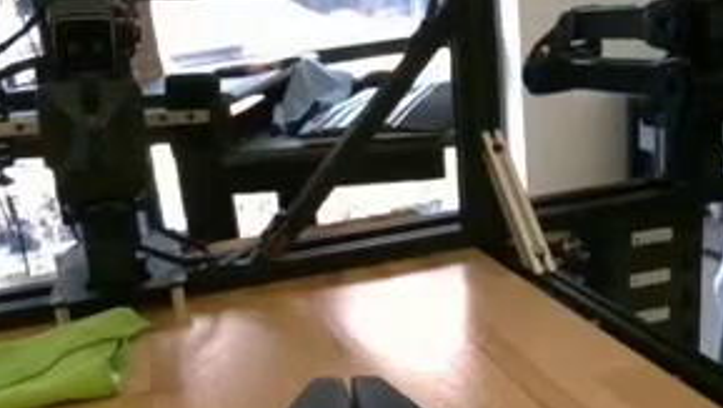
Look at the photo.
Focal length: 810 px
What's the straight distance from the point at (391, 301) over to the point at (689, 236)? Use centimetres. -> about 41.7 cm
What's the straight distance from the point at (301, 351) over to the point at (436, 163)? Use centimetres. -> about 50.5 cm
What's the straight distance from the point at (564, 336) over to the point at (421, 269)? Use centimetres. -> about 20.4 cm
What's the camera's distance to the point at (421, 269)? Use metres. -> about 0.785 m
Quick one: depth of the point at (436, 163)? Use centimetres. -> about 107.3 cm
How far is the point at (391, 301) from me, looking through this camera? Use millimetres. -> about 707 mm
